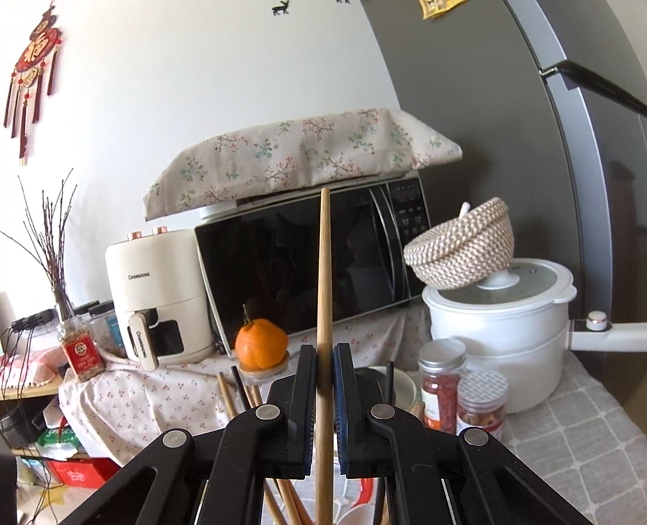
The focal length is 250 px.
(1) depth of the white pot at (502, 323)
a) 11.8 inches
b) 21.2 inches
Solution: a
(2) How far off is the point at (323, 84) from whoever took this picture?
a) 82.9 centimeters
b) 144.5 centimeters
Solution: a
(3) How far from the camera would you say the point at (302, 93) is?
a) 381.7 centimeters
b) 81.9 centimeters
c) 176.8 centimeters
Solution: b
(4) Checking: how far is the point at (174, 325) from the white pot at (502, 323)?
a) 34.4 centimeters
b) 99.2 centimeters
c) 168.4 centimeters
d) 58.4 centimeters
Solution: d
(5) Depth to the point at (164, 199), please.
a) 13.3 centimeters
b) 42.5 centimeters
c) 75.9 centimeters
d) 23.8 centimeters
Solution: b
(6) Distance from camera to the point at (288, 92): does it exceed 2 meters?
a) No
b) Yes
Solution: a
